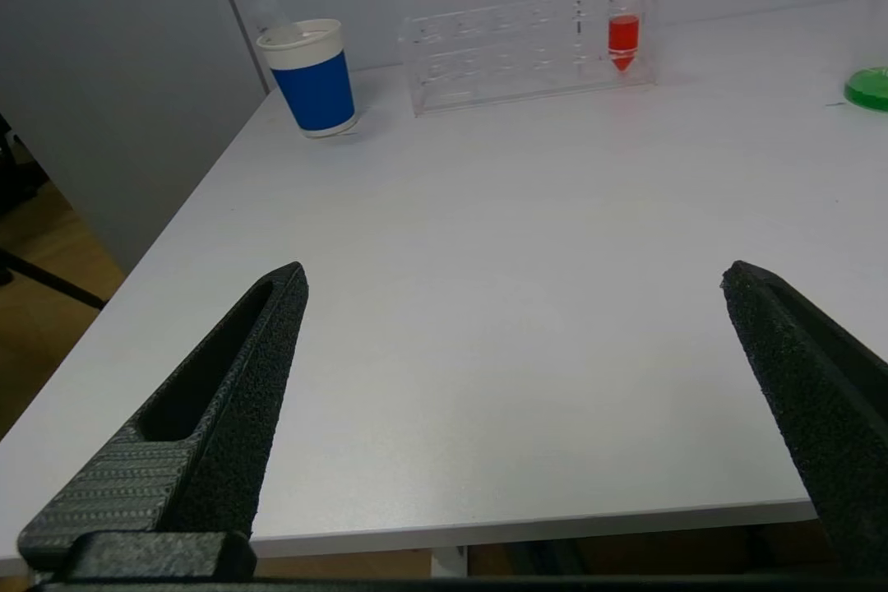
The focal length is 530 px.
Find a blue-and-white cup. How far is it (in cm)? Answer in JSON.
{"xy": [303, 52], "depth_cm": 47.0}
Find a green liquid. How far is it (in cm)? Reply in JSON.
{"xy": [885, 89], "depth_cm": 40.9}
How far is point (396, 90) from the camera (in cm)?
60.7
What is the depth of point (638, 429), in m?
0.236
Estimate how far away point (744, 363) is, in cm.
25.3
